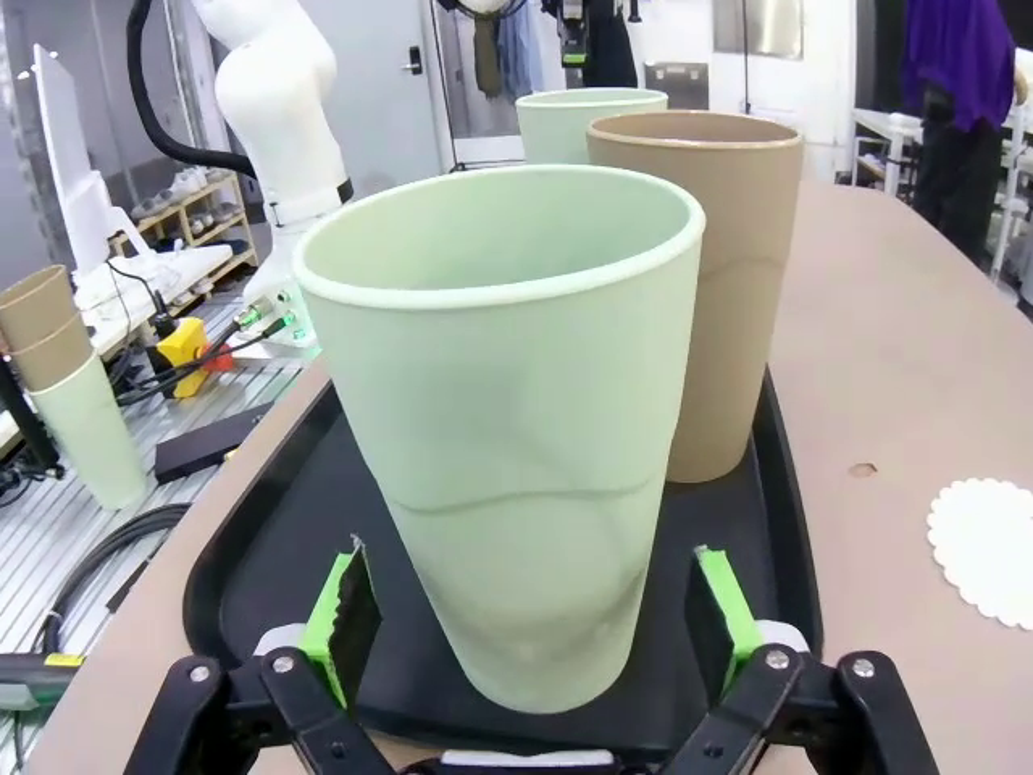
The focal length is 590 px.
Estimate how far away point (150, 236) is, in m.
2.45
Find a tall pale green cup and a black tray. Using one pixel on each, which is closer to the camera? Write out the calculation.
Tall pale green cup: pixel (501, 310), depth ≈ 8.4 cm
Black tray: pixel (260, 573), depth ≈ 24.1 cm
Depths: 8.4 < 24.1
Closer: tall pale green cup
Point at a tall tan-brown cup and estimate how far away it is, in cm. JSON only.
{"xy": [736, 162], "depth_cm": 17.2}
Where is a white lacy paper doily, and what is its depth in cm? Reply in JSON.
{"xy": [980, 520], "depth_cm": 22.2}
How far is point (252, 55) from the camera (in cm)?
48.6
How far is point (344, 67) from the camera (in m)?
3.44
